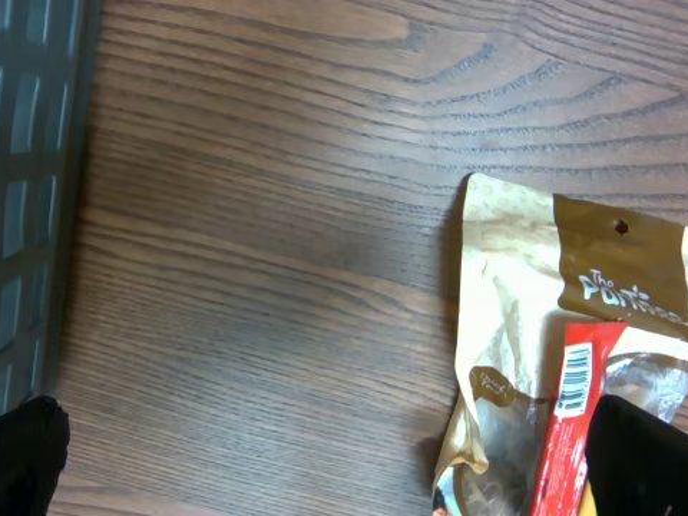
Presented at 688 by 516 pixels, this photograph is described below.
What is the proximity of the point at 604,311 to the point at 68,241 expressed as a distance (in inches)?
10.10

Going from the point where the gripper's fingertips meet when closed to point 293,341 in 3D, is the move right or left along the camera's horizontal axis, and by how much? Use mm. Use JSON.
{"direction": "left", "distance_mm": 21}

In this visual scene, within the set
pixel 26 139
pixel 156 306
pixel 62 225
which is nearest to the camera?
pixel 26 139

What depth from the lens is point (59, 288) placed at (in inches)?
9.09

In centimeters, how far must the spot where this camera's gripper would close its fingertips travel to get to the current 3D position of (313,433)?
18.0

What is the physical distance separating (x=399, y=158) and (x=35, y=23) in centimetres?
15.9

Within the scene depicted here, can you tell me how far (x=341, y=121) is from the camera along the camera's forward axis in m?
0.226

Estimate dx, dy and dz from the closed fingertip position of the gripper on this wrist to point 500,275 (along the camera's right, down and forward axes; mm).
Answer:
(77, -26, 121)

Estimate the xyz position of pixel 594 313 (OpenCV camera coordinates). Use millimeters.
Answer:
(108, 24, 207)

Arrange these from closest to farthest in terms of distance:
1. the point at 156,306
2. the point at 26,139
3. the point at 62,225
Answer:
the point at 26,139 < the point at 62,225 < the point at 156,306

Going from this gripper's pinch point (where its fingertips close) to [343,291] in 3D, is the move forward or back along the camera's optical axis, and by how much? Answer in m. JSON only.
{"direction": "forward", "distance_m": 0.150}

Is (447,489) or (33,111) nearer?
(33,111)

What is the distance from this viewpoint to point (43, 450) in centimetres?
8.0

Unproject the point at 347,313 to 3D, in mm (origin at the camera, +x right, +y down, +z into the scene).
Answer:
(2, 29, 247)

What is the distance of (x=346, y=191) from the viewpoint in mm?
234

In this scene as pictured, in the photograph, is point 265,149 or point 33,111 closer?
point 33,111

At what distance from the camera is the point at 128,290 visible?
0.791 feet

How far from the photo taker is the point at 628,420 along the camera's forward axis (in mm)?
80

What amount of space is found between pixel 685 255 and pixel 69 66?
30.2 cm

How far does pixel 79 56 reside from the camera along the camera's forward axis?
0.200 m

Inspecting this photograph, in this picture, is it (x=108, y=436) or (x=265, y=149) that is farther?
(x=108, y=436)

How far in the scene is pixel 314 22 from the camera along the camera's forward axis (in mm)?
217

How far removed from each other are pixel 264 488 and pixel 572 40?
0.285 metres

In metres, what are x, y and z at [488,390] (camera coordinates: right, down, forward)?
(0.071, 0.066, 0.235)

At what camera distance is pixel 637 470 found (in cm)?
7.5

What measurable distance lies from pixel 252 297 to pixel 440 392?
0.377 feet
